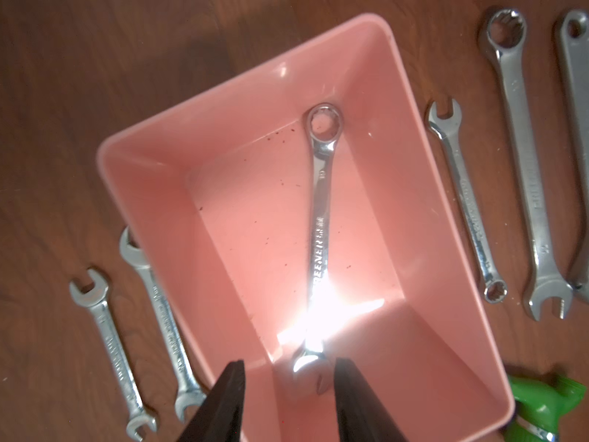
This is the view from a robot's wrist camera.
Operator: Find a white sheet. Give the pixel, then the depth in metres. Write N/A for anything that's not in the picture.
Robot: N/A
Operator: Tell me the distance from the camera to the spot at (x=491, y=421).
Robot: In camera coordinates, the spot at (x=491, y=421) has a depth of 0.145 m.
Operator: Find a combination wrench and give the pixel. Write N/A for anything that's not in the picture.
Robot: (x=321, y=214)
